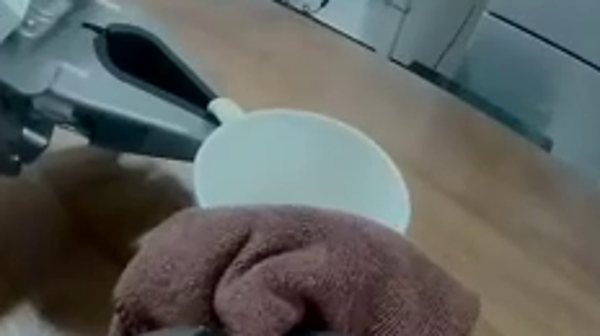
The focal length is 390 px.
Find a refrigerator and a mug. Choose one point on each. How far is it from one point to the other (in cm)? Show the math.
Refrigerator: at (557, 60), depth ≈ 82.0 cm
Mug: at (316, 174), depth ≈ 15.9 cm
Offset in the image plane ≈ 74.6 cm
Depth offset = 82.0 - 15.9 = 66.1 cm
Distance = √(offset in the image plane² + depth offset²) = √(74.6² + 66.1²) = 99.7 cm
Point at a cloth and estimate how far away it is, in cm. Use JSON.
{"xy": [259, 275], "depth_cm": 10.4}
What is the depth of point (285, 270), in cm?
10.3
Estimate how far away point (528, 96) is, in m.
0.913
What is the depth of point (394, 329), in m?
0.104
